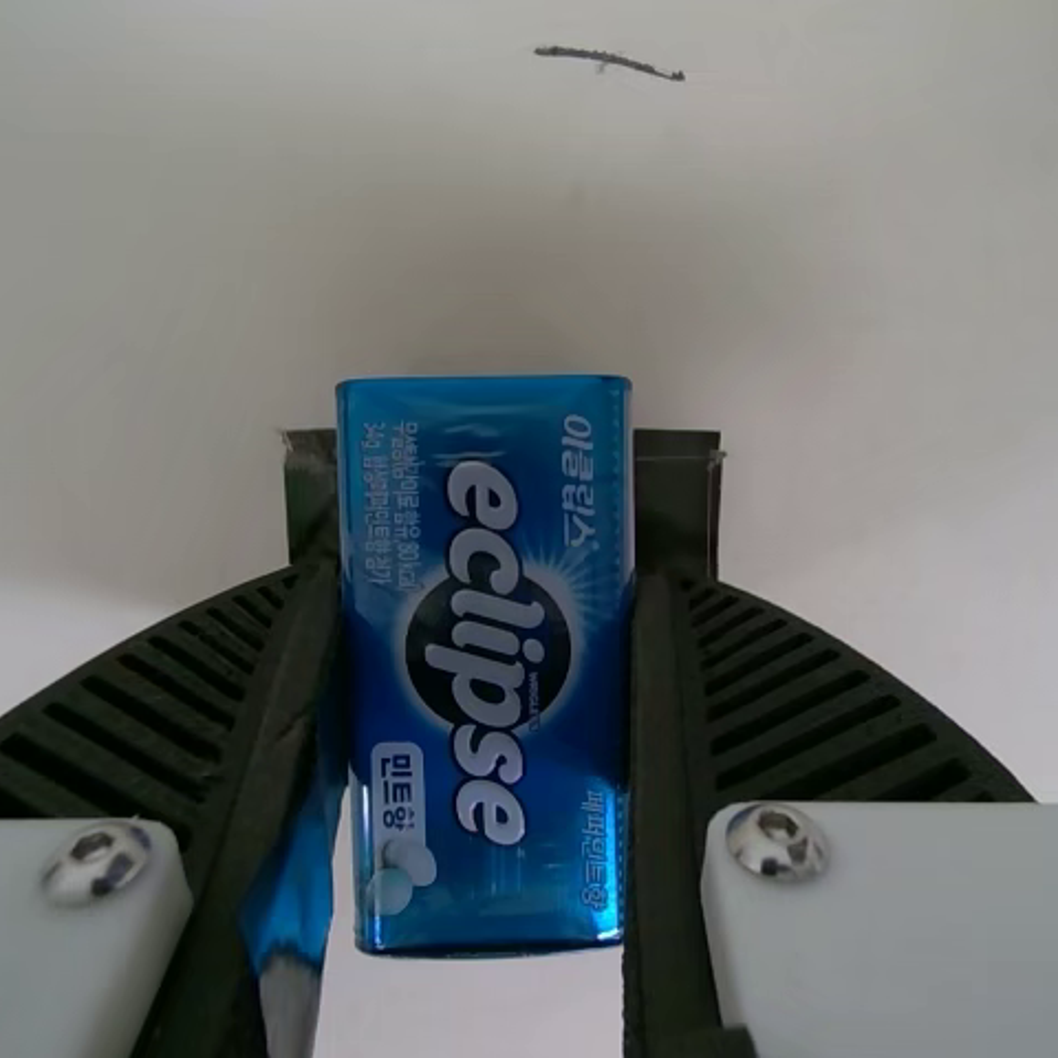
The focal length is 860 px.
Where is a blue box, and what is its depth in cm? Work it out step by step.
Pixel: (483, 486)
Edges: (483, 377), (494, 950)
Size in pixels = sqrt((494 - 483)^2 + (950 - 377)^2) = 573 px
Physical size ≈ 7.4 cm
Depth = focal length * physical size / size in pixels = 860 * 7.4 / 573 = 11.1 cm
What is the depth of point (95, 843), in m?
0.07
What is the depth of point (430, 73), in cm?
12.4
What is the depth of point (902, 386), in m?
0.14
